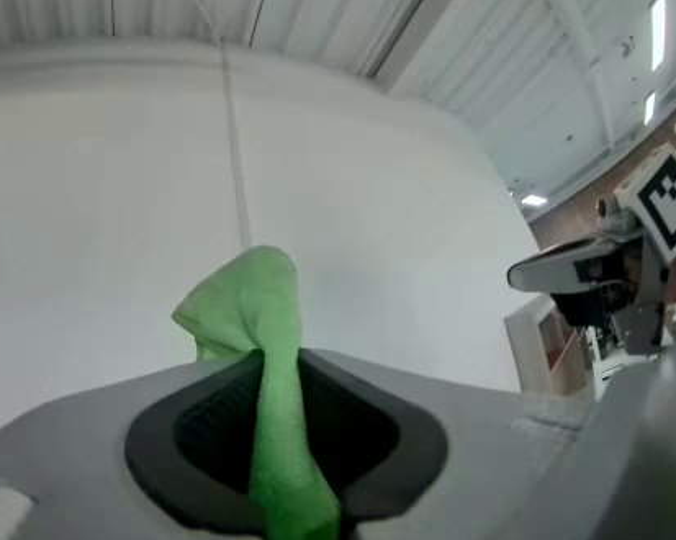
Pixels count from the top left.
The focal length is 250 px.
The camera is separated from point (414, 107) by 152.1 cm.
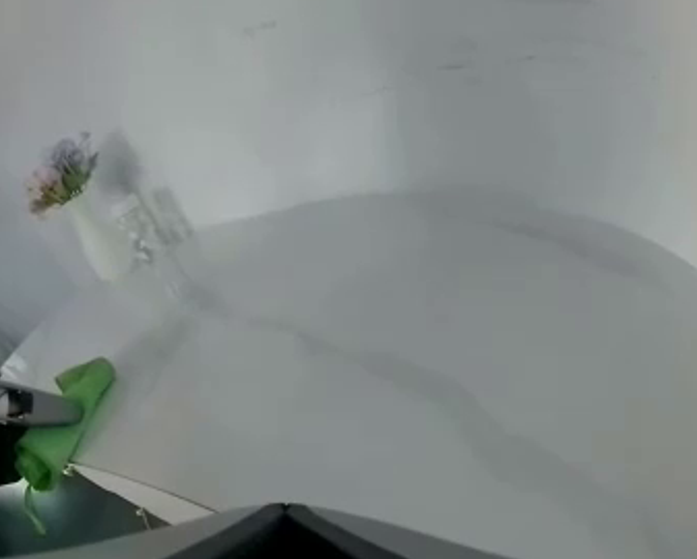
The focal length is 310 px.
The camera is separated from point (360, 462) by 16.8 cm.
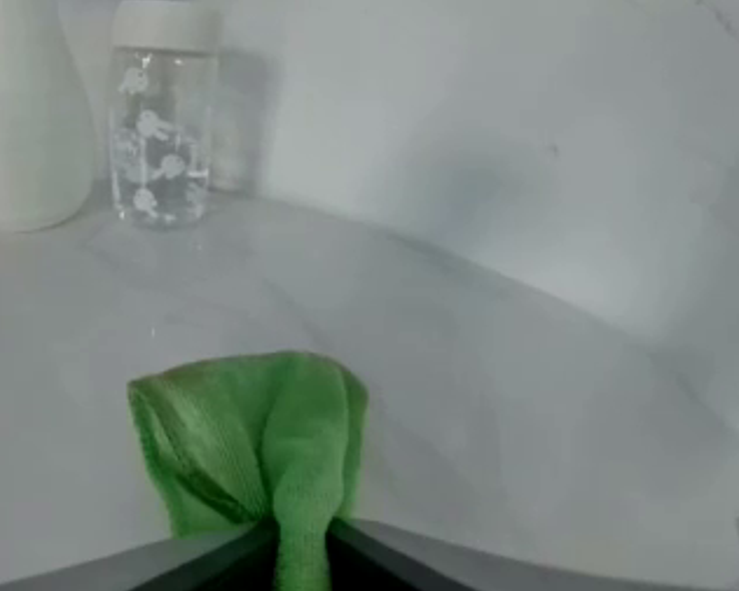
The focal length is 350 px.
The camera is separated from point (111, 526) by 7.9 cm.
